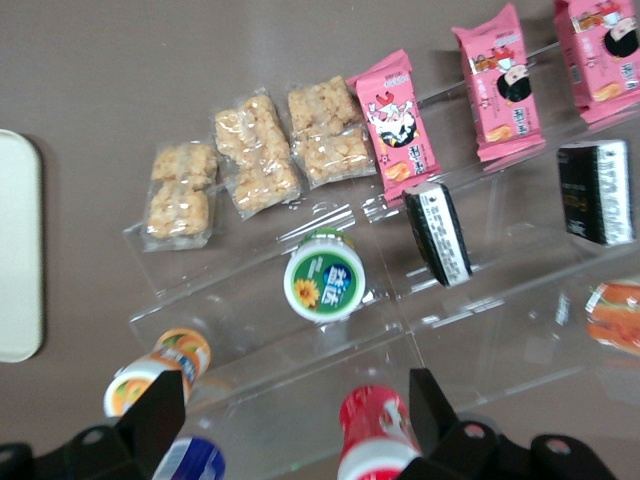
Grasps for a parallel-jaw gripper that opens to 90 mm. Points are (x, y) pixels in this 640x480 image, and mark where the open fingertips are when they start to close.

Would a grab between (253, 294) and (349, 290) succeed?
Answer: No

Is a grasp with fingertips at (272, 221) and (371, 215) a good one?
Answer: No

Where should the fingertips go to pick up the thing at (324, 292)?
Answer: [[275, 265], [377, 278]]

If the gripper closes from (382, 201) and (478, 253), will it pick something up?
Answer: Yes

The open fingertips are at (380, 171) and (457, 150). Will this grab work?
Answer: No

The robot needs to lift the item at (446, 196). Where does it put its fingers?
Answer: [[401, 242], [464, 221]]

